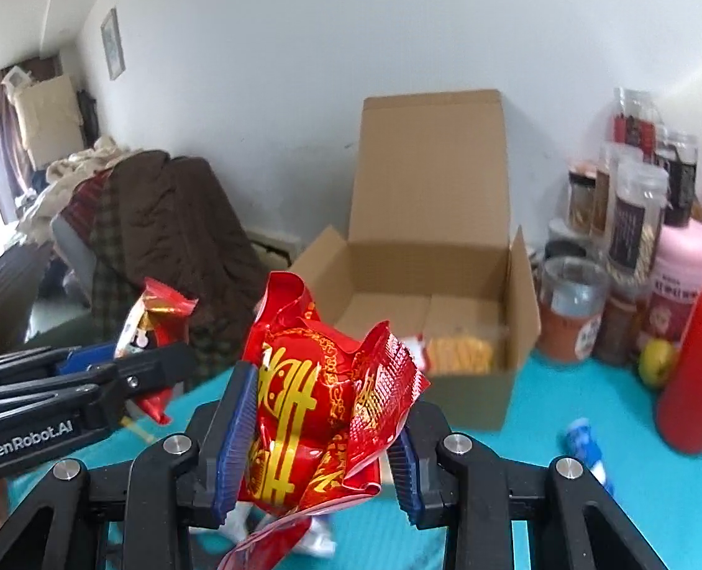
Which is further into the scene, the spot at [338, 441] or the spot at [0, 215]?

the spot at [0, 215]

What's the distance from my viewpoint to the spot at [118, 472] (centimeters)?

6.6 cm

I'd like the distance from the camera to the spot at [25, 314]. Use centimeters.

91.6 cm

Judging from the image, how far is the spot at [0, 215] from the spot at [537, 248] (centimeters)?

370.0 cm

Tell which is farther away: the spot at [537, 248] or the spot at [343, 350].

the spot at [537, 248]

Is the spot at [269, 484] nearer than 20 cm to the camera or not? True or false?

true

